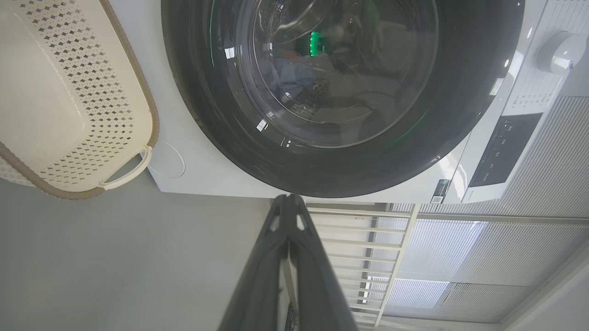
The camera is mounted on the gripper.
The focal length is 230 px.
<question>the clothes at <294, 81> or the point at <169, 213> nearer to camera
(A) the point at <169, 213>
(B) the clothes at <294, 81></question>
<answer>B</answer>
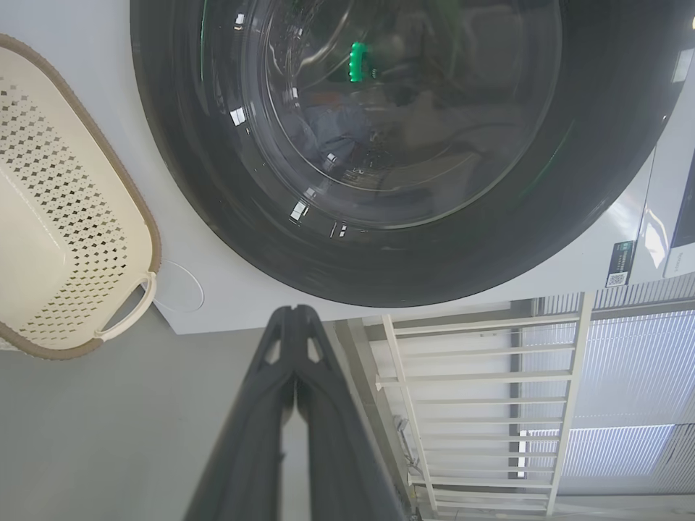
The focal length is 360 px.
<question>the point at <618, 354> or the point at <539, 116> nearer to camera
(A) the point at <539, 116>
(B) the point at <618, 354></question>
<answer>A</answer>
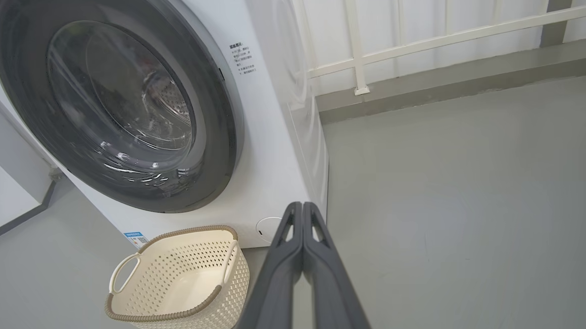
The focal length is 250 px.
<question>the grey floor at <477, 215> or the point at <387, 55> nearer to camera
(A) the grey floor at <477, 215>
(B) the point at <387, 55></question>
<answer>A</answer>
